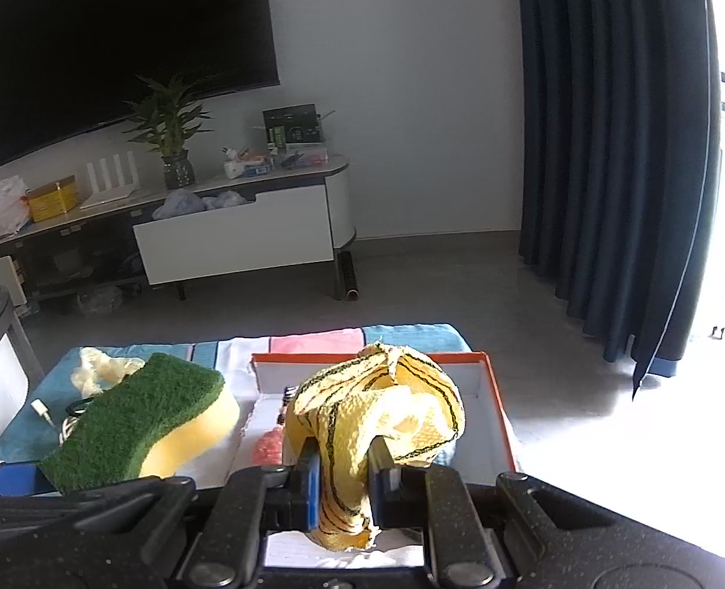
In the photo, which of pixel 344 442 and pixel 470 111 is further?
pixel 470 111

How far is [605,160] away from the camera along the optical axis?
3.244 feet

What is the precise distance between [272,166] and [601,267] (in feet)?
3.342

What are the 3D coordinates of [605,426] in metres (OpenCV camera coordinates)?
(0.555, 0.282, 0.854)

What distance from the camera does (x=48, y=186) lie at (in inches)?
55.50

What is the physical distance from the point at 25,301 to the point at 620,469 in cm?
199.5

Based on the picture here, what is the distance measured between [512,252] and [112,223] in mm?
1507

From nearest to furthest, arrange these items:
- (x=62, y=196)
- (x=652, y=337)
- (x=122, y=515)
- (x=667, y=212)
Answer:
(x=122, y=515), (x=667, y=212), (x=652, y=337), (x=62, y=196)

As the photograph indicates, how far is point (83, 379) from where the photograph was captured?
40.4 centimetres

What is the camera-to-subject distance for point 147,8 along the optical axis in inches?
47.80

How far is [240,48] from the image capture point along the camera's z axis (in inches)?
52.77

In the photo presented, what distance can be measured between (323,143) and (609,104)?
943 millimetres

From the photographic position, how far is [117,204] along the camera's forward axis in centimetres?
133.6

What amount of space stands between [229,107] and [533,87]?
1085mm

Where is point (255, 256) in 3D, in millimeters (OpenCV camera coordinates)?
(-319, -118, 1300)

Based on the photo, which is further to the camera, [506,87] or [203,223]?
[506,87]

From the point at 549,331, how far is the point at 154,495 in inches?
50.31

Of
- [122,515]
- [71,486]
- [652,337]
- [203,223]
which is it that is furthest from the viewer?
[203,223]

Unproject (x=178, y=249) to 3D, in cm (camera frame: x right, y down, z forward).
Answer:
(-55.6, -14.5, 125.8)

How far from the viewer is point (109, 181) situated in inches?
59.76

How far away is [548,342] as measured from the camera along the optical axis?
1.165 metres

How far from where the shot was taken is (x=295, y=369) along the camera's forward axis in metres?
0.426

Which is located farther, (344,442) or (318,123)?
(318,123)
